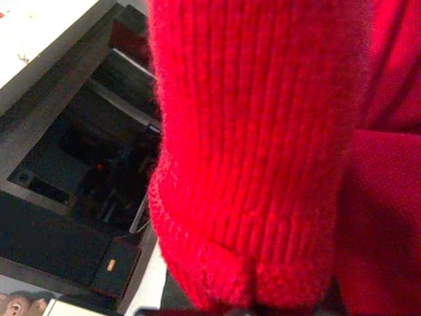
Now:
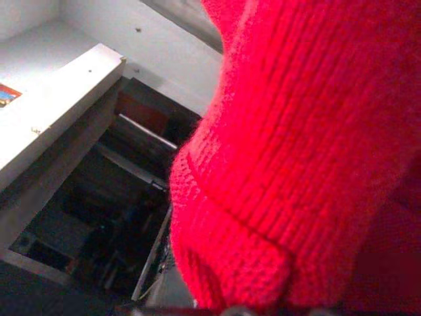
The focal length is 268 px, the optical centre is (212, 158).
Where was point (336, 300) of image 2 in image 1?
on the gripper
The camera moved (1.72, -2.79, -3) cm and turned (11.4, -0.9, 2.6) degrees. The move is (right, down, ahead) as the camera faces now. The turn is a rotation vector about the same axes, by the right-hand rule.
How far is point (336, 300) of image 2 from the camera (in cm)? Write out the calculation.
In image 1: it moves with the camera, so can't triangulate
Estimated depth ≈ 9.0 cm
